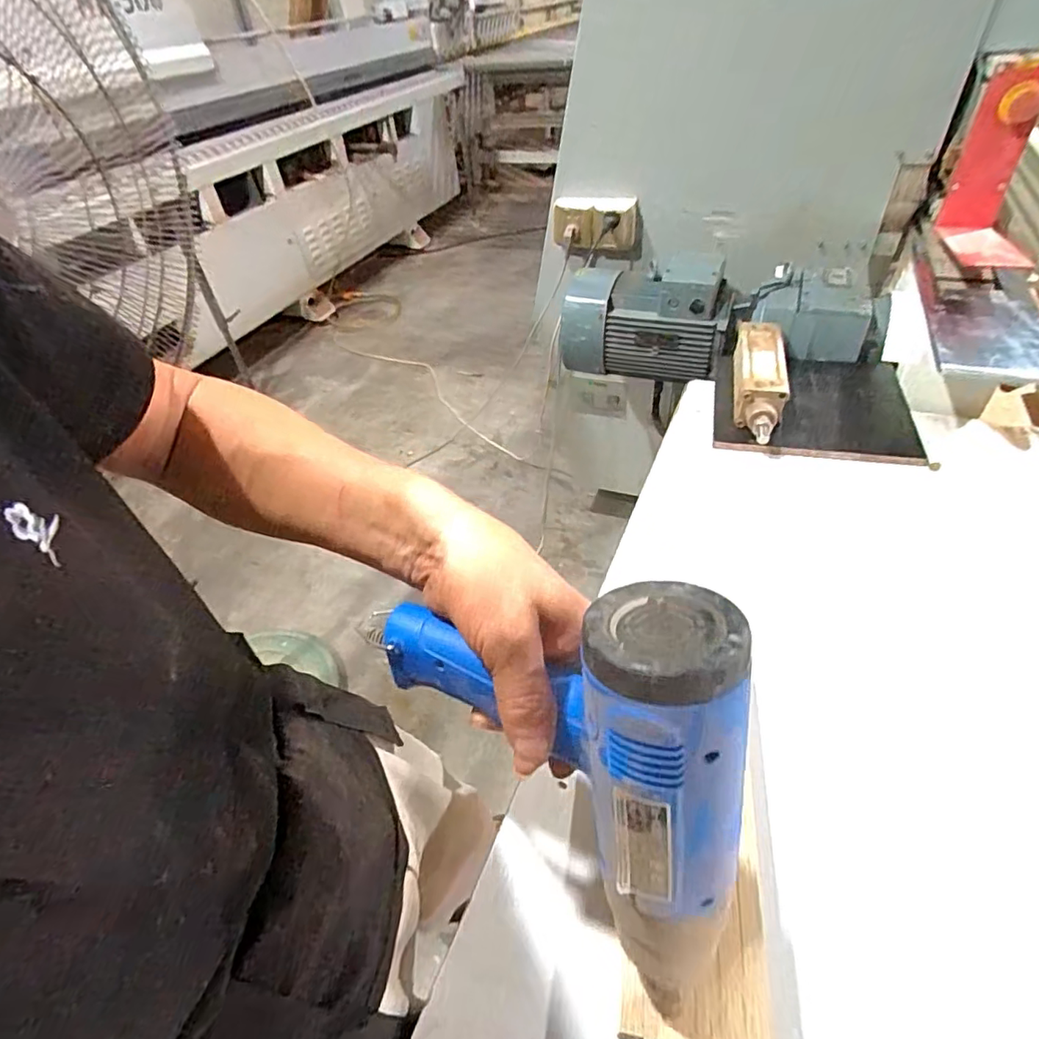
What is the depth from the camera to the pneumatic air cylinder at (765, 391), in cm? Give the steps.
Edge pixels: (761, 322), (761, 445)
Physical size across the view ≈ 18.4 cm
Apparent size = 445 - 322 = 123 px
Focal length ≈ 560 px
Depth = focal length · physical size / apparent size = 560 · 18.4 / 123 = 83.8 cm
